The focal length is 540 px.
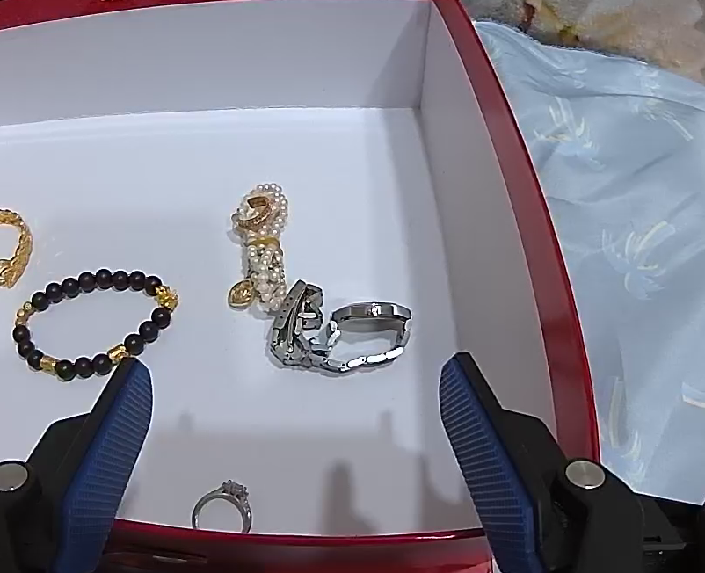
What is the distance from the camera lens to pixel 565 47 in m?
0.357

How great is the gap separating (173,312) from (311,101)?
15.2 centimetres

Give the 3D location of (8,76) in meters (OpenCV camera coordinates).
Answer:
(-0.211, -0.126, 0.269)

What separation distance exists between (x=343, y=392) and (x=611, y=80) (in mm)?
286

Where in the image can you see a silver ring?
(221, 504)

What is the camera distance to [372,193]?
26.4 centimetres

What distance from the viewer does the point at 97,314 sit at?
0.219 metres

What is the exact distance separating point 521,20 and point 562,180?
0.156 m

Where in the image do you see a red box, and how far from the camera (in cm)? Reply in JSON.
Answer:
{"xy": [549, 258], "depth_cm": 14.4}

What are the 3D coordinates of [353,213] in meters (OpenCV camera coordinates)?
(0.001, -0.034, 0.256)

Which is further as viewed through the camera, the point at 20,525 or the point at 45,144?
the point at 45,144

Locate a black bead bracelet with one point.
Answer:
(94, 322)

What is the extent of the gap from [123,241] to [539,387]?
19.4cm

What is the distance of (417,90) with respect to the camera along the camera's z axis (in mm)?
298

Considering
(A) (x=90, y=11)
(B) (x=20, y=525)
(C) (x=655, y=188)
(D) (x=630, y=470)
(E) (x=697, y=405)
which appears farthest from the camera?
(C) (x=655, y=188)

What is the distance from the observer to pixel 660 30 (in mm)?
342

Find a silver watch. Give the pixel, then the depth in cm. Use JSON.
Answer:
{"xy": [343, 333], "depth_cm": 21.9}

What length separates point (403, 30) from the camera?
0.271 m

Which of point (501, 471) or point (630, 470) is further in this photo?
point (630, 470)

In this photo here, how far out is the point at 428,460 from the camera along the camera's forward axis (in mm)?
191

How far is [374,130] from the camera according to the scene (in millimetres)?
291
